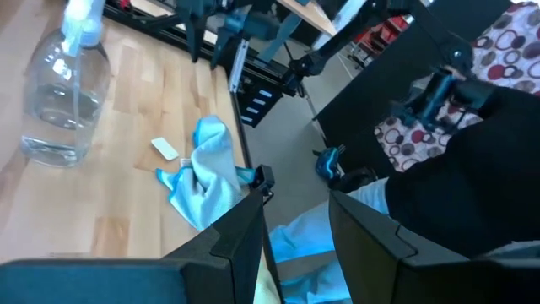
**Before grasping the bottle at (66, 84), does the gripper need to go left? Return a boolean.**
true

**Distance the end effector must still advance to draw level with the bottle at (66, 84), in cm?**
20.8cm

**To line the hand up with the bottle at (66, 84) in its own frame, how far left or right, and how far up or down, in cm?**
left 23.7cm and up 2.6cm

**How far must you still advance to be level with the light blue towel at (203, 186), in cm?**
33.0cm

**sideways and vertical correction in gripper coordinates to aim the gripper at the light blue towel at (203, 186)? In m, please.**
left 0.130m and down 0.158m

